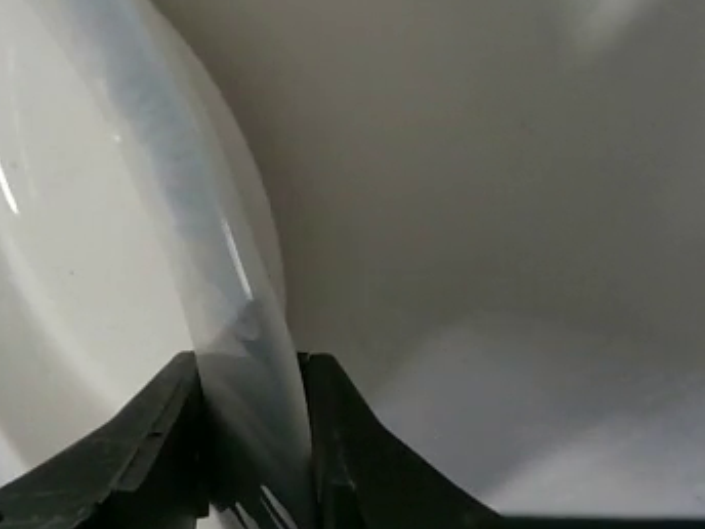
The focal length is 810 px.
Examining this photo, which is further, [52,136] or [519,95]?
[52,136]

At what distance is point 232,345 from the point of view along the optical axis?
4.51 inches

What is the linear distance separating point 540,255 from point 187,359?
0.061 m

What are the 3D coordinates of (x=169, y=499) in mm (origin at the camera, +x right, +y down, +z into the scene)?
(-22, 28, 94)

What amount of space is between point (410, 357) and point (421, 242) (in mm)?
25

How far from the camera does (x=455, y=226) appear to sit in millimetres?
138

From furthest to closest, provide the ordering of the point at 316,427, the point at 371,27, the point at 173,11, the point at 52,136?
the point at 52,136 > the point at 173,11 > the point at 371,27 > the point at 316,427

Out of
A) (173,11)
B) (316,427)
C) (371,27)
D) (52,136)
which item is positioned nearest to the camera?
(316,427)

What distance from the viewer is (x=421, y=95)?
0.434 ft

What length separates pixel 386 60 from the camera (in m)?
0.133

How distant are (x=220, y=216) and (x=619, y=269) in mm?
60

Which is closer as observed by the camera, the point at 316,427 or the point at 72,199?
the point at 316,427

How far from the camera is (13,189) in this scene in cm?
19.8

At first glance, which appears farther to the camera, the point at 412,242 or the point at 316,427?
the point at 412,242

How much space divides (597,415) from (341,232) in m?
0.056

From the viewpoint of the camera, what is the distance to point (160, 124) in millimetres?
110

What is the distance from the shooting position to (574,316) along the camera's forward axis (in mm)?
132

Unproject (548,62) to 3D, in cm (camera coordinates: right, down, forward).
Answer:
(2.8, -2.9, 11.8)

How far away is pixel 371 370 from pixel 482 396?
0.081 ft

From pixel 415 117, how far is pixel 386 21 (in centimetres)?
1.6

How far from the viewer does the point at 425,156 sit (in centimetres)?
13.7

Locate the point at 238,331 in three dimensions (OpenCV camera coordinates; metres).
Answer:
(-0.016, 0.009, 0.113)

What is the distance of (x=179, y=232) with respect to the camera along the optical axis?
0.114 meters
